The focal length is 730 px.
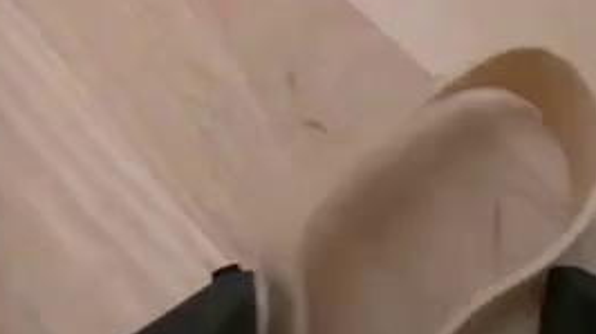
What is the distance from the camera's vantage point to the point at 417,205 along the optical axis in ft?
0.334

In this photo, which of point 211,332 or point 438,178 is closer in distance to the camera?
point 211,332

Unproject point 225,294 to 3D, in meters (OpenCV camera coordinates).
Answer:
(-0.009, 0.016, 0.094)

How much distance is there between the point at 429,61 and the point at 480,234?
27mm

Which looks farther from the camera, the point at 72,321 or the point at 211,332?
the point at 72,321

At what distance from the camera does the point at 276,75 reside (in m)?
0.111

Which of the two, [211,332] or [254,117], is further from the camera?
[254,117]

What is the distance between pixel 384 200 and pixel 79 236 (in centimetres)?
4.4

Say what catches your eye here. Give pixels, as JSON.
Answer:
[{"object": "rubber band", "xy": [473, 272]}]

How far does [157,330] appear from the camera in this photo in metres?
0.082

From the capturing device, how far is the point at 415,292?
0.321 feet

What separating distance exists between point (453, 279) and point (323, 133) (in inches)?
1.10

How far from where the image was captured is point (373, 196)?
103 millimetres

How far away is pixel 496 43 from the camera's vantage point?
0.107 m

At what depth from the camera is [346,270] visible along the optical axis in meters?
0.100

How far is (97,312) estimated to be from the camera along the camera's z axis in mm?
103

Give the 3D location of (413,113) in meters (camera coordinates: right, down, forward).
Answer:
(0.017, -0.008, 0.105)

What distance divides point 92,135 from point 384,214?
0.151 ft
